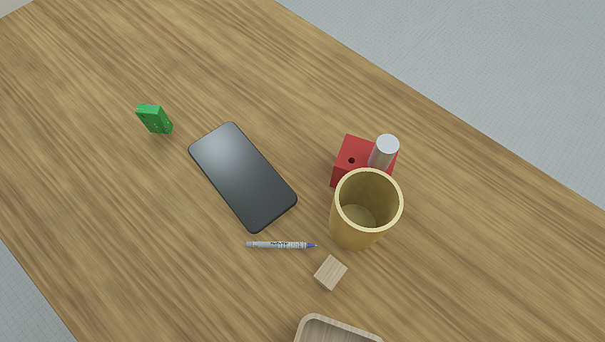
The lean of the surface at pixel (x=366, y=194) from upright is 1 deg.
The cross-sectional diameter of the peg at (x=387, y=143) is 2.4 cm.
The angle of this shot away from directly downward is 25 deg.
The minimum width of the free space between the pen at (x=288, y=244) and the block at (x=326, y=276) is 1.9 cm.
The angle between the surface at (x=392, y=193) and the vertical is 0 deg.
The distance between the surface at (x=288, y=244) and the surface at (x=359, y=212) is 9.8 cm.
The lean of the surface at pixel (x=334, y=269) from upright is 90 deg.
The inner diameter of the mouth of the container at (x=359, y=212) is 6.0 cm.
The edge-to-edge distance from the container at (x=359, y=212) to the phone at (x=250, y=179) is 4.7 cm.
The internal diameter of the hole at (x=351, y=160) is 0.8 cm.
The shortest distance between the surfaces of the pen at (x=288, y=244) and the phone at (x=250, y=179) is 1.0 cm.
